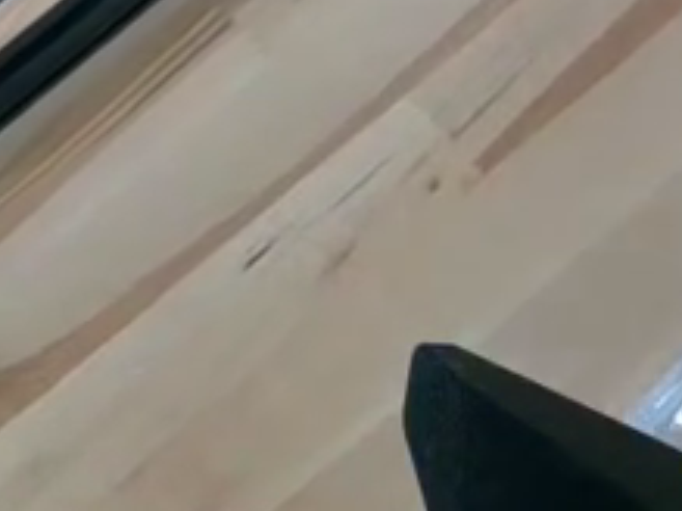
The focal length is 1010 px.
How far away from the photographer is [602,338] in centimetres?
40.4

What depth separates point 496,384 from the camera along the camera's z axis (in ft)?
0.329

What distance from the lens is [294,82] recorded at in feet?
1.345

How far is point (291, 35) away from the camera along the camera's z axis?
1.356 ft

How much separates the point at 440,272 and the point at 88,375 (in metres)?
0.139

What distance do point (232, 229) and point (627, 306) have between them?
147 mm

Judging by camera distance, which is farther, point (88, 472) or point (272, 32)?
point (272, 32)

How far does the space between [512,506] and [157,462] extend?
302 millimetres

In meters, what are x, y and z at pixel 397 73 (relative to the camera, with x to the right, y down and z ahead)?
(0.020, -0.072, 0.414)

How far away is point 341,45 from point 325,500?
177mm

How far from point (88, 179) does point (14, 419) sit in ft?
0.326

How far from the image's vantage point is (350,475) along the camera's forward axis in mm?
385

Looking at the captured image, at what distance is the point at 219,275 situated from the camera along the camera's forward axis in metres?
0.393

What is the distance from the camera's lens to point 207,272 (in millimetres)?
393

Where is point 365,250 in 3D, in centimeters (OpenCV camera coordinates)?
(0.8, -0.2, 40.1)

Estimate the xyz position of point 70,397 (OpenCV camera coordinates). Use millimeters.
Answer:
(-103, 55, 379)

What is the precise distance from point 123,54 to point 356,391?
6.39 inches

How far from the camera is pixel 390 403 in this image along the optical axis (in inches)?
15.41

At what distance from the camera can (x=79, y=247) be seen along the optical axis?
0.389m

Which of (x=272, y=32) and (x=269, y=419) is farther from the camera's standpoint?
(x=272, y=32)
